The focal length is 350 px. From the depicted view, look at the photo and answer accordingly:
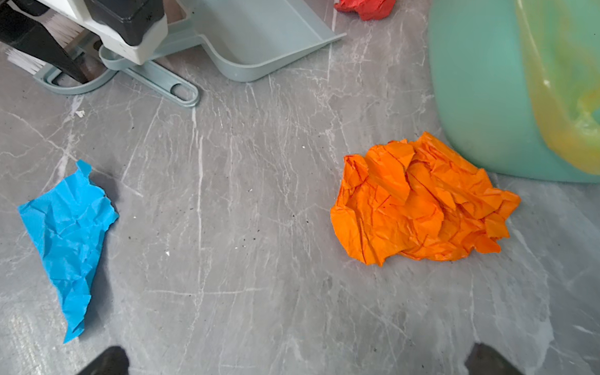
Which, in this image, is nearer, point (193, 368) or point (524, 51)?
point (524, 51)

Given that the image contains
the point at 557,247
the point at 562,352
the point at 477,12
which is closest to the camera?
the point at 477,12

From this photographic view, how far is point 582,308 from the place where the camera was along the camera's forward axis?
23.7 centimetres

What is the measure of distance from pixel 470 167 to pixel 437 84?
6.9cm

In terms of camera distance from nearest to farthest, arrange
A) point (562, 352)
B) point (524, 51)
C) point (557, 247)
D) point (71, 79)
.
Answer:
1. point (524, 51)
2. point (562, 352)
3. point (557, 247)
4. point (71, 79)

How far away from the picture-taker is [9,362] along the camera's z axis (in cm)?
21.7

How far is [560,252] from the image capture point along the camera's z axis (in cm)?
25.0

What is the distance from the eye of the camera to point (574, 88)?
0.508 ft

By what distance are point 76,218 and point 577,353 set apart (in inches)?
13.37

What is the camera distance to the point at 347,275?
0.240 m

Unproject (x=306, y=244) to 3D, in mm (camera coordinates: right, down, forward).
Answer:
(4, 37, 246)

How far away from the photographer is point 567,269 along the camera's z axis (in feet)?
0.806

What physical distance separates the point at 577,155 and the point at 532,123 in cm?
2.9

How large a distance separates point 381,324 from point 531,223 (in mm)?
133

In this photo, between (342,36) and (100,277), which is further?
(342,36)

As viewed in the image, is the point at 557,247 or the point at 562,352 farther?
the point at 557,247

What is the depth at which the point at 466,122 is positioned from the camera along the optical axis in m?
0.241

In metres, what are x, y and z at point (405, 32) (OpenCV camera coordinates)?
(0.099, -0.137, 0.319)

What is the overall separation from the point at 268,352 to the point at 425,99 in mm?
220

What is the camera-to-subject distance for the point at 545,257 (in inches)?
9.76

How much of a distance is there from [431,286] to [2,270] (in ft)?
0.948

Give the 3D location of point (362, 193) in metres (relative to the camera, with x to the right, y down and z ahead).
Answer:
(0.045, 0.003, 0.250)

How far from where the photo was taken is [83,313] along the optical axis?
215 millimetres
